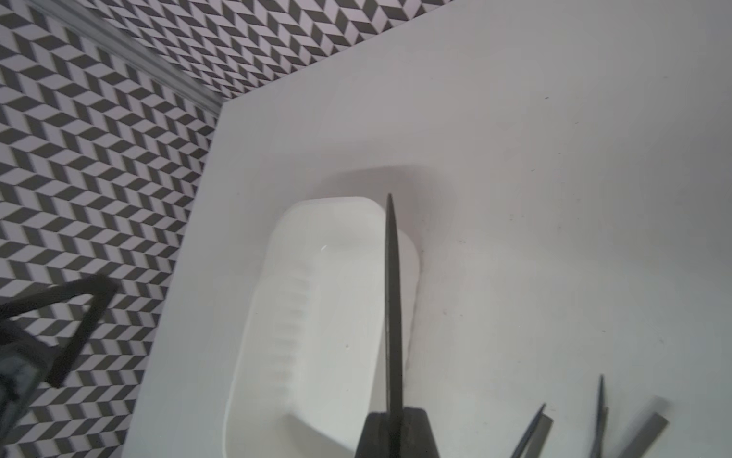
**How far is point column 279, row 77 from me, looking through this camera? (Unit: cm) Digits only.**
57.0

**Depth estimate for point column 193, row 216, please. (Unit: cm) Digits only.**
56.5

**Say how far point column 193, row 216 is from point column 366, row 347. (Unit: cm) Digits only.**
42.4

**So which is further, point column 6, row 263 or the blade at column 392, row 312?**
point column 6, row 263

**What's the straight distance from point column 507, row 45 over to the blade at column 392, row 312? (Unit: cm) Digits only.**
31.4

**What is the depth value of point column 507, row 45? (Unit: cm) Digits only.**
30.7

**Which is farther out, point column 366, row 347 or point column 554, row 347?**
point column 366, row 347

